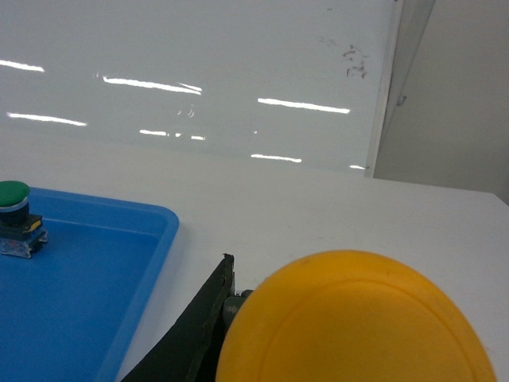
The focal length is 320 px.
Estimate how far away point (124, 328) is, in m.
0.26
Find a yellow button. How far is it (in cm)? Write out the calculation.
Position in the image: (357, 321)
Edge pixels: (235, 315), (463, 315)
Span in the image = 463 - 235 = 228 px
Real span: about 4.9 cm
Distance from the camera = focal length * real span / span in the image = 320 * 4.9 / 228 = 6.9 cm
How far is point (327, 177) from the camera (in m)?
0.60
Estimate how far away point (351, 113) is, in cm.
61.8
